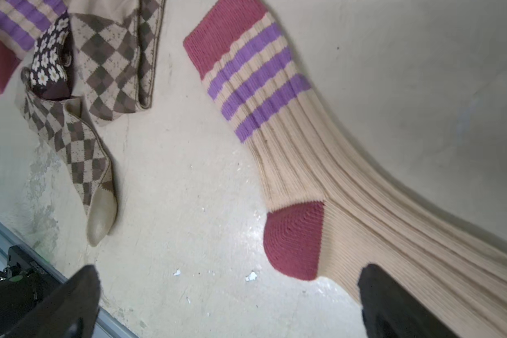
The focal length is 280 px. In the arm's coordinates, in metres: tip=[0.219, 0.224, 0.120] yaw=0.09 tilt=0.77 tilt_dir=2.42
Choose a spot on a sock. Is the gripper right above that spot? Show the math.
Sock: pixel (344, 221)
Spot straight below the gripper: (316, 223)
Error right in the image ≈ 0.015 m
Error up in the image ≈ 0.002 m
Image right, in the arm's axes = (cos(yaw), sin(yaw)) = (cos(0.09), sin(0.09)) = (0.996, 0.090)
Image up, in the arm's axes = (-sin(yaw), cos(yaw)) = (-0.090, 0.996)
Move = error right × image right + error up × image up = 0.015 × (0.996, 0.090) + 0.002 × (-0.090, 0.996) = (0.015, 0.003) m
New position = tip + move = (0.219, 0.224) + (0.015, 0.003) = (0.234, 0.227) m
Length of the move = √(0.015² + 0.003²) = 0.015 m
Lined up (within 0.02 m)? 0.015 < 0.02, so yes
